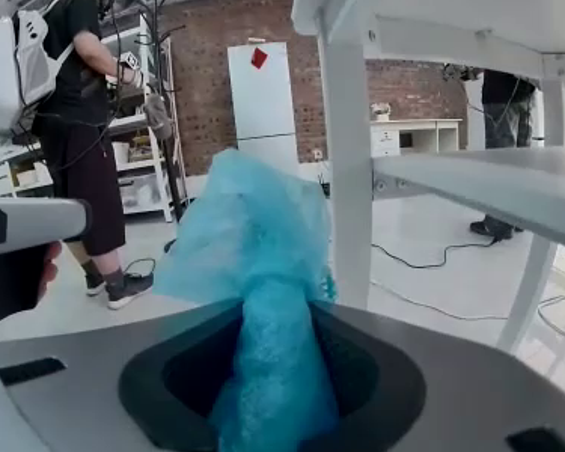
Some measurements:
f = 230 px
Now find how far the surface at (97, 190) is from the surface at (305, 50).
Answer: about 257.3 cm
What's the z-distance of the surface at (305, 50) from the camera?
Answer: about 215.1 cm
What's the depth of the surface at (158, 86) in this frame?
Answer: about 114.5 cm
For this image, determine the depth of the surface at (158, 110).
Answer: about 113.7 cm
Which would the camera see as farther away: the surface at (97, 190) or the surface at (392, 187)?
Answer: the surface at (97, 190)
